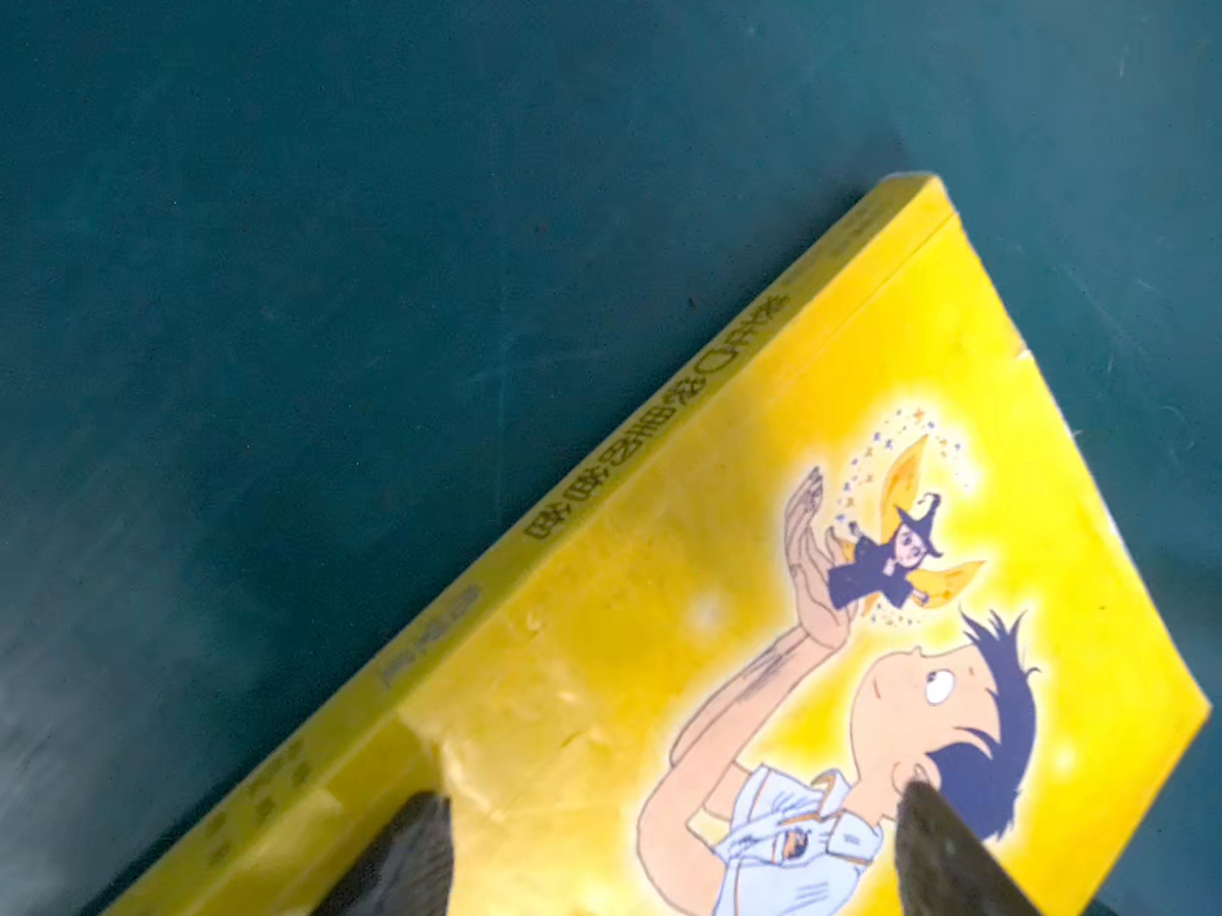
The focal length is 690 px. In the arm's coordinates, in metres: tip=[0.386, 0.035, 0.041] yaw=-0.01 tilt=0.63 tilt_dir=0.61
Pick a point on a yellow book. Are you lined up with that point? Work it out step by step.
Yellow book: pixel (765, 647)
Spot straight below the gripper: (637, 712)
Gap right in the image ≈ 0.024 m
Gap up in the image ≈ 0.004 m
Image right, in the arm's axes = (cos(yaw), sin(yaw)) = (cos(-0.01), sin(-0.01)) = (1.000, -0.010)
Image up, in the arm's axes = (-sin(yaw), cos(yaw)) = (0.010, 1.000)
Move = gap right * image right + gap up * image up = 0.024 * (1.000, -0.010) + 0.004 * (0.010, 1.000) = (0.024, 0.004) m
Goal = tip + move = (0.386, 0.035) + (0.024, 0.004) = (0.410, 0.039) m
Distance to move = sqrt(0.024^2 + 0.004^2) = 0.024 m
Lined up (within 0.02 m)? 0.024 >= 0.02, so no
